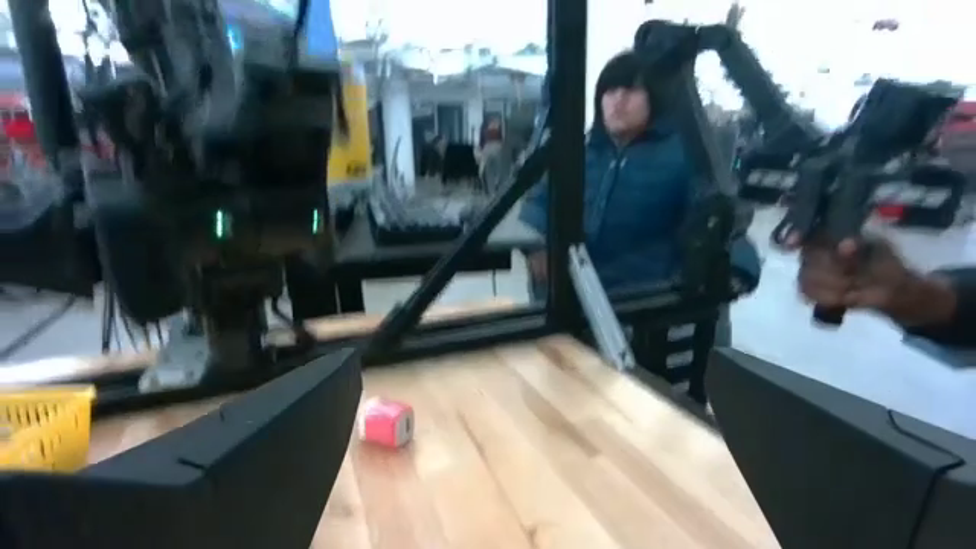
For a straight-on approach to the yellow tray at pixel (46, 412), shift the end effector 346 mm to the left and 164 mm down.
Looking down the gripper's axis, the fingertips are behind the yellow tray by 213 mm.
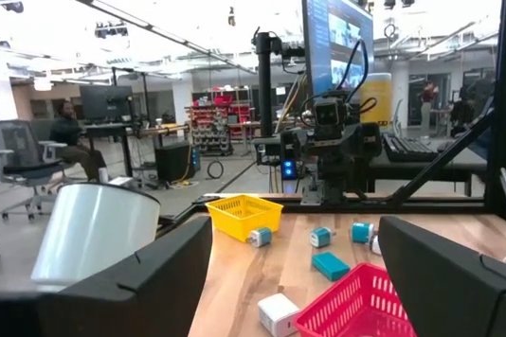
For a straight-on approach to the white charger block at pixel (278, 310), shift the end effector 0 mm to the left and 224 mm down.
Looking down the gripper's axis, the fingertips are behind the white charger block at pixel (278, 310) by 190 mm.
